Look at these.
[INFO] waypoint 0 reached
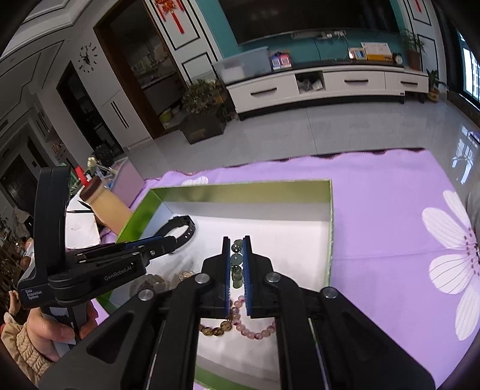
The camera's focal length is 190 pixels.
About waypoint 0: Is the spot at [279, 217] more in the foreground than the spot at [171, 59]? yes
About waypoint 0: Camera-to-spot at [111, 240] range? 0.4 metres
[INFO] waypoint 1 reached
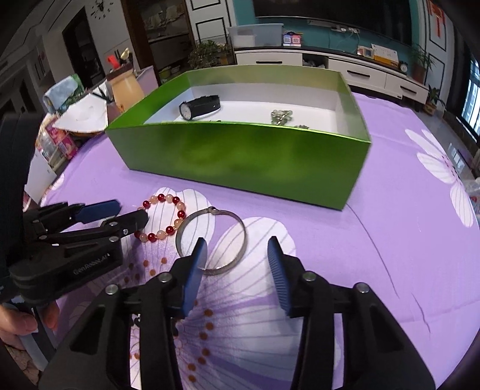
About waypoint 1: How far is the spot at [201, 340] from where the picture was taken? 0.1 metres
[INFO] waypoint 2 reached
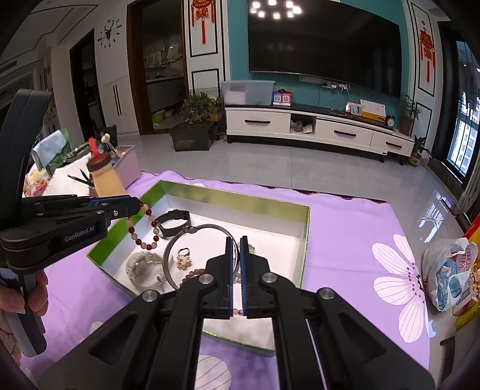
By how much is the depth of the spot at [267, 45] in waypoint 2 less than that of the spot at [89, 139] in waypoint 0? 1.5 metres
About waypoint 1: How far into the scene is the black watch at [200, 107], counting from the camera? 0.3 metres
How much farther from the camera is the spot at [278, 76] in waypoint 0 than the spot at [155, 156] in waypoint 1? 1.1 metres
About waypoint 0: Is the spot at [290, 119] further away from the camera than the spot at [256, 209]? yes
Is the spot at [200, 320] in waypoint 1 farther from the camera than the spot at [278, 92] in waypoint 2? no
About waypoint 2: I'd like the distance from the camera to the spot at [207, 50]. 1.5 metres
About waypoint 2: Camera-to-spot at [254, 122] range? 1.6 metres
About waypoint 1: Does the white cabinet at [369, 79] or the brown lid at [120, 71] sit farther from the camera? the white cabinet
